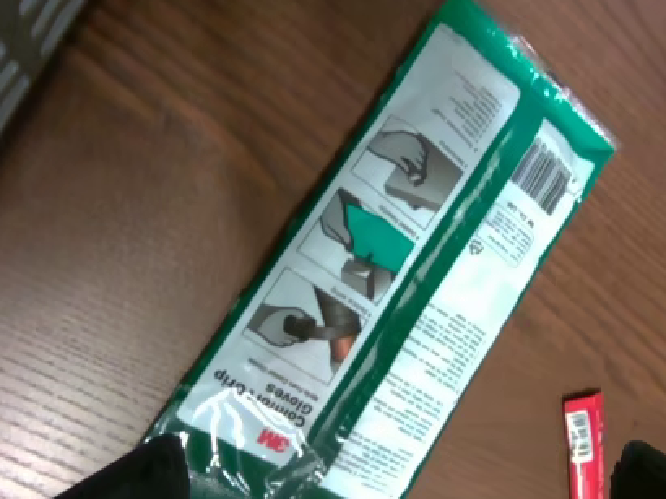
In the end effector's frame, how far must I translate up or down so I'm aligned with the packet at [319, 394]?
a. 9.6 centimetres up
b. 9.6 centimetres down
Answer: b
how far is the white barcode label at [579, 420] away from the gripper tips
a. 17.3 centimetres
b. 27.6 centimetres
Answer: b
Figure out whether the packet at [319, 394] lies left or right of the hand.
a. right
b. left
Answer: b
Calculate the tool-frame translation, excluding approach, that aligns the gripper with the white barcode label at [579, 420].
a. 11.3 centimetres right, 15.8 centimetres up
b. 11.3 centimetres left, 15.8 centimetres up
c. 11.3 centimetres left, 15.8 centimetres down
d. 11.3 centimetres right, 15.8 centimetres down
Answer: d
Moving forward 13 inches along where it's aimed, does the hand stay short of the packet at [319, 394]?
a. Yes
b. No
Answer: b
